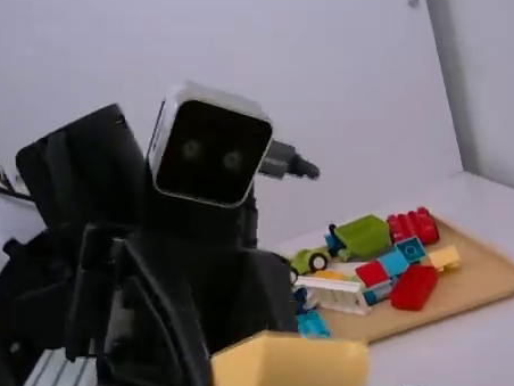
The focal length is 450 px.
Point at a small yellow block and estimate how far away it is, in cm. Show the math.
Location: (444, 259)
Opposite edges: (432, 263), (458, 255)
Size in pixels = √((458 − 432)² + (263 − 255)²) = 27 px
Physical size ≈ 3.2 cm
Distance from the camera = focal length × physical size / size in pixels = 450 × 3.2 / 27 = 53.3 cm
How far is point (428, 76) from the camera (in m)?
0.751
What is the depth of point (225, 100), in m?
0.176
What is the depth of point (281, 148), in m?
0.204
